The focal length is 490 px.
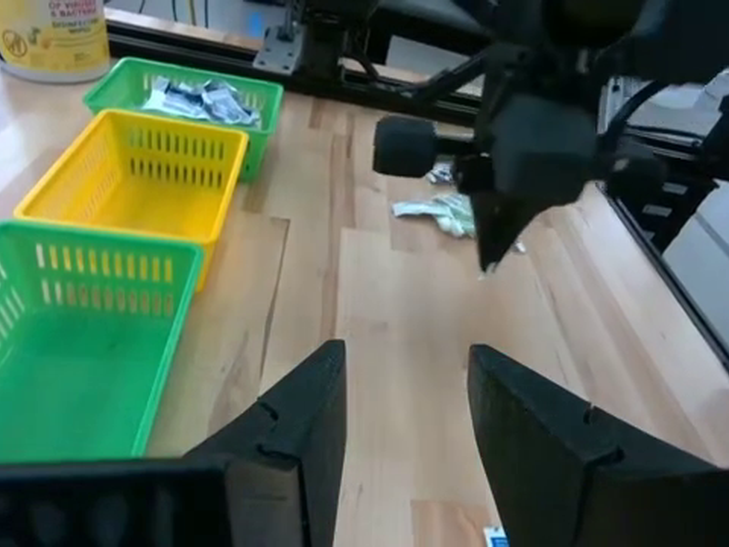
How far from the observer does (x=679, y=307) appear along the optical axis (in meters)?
0.449

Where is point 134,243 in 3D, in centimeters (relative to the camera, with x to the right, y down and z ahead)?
(-13.2, -1.7, 28.2)

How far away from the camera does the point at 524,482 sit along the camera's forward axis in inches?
3.04

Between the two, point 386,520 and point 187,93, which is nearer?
point 386,520

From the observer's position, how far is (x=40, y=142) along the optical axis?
43.5 centimetres

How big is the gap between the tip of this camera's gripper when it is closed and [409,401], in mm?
208

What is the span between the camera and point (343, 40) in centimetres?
61.1

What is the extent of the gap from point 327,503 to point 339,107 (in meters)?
0.605

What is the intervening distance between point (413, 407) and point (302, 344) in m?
0.083

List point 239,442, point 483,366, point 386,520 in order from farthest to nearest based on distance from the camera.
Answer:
point 386,520 → point 483,366 → point 239,442

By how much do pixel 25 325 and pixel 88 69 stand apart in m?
0.365

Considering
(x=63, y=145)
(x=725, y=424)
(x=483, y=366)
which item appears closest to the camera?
(x=483, y=366)

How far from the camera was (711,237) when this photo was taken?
2.415 meters

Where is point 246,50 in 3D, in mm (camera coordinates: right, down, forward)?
(-158, -299, 662)

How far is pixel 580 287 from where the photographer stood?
43.9cm

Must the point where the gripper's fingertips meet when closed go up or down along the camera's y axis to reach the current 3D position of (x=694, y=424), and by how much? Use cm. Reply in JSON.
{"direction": "down", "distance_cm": 8.7}

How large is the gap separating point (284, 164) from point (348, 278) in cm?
17.2

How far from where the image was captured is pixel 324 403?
0.075 m

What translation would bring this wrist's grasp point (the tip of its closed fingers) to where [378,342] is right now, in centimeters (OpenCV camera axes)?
(-0.1, 2.8, 23.1)

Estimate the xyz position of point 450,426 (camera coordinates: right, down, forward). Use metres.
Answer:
(0.053, 0.094, 0.301)

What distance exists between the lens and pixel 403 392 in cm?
31.3

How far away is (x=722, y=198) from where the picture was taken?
2.793 metres

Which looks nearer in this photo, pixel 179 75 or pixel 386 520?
pixel 386 520

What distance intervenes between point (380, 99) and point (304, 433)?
0.629 metres

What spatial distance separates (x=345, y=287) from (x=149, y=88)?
0.297 m

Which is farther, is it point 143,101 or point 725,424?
point 143,101

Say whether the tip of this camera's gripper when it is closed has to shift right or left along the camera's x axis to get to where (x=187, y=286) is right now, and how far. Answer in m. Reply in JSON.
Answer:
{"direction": "left", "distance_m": 0.106}
